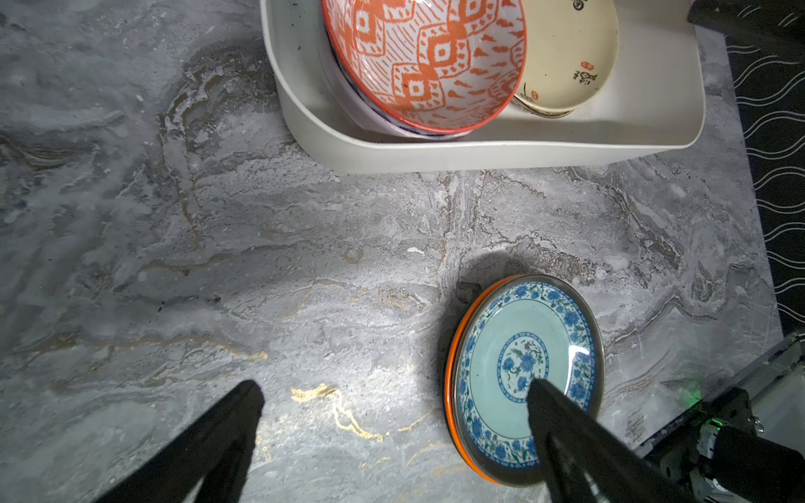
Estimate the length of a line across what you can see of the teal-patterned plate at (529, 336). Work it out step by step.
True size ~ 15.0 cm
Edges: (464, 447), (585, 303)
Size in the image = sqrt((585 - 464)**2 + (447 - 303)**2) = 188 px
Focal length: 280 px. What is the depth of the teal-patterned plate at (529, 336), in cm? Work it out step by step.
Distance = focal length * true size / size in the image = 280 * 15.0 / 188 = 22.3 cm
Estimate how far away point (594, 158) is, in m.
0.248
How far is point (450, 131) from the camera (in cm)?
14.6
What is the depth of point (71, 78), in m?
0.159
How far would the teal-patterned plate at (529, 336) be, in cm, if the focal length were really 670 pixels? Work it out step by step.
Distance = focal length * true size / size in the image = 670 * 15.0 / 188 = 53.5 cm
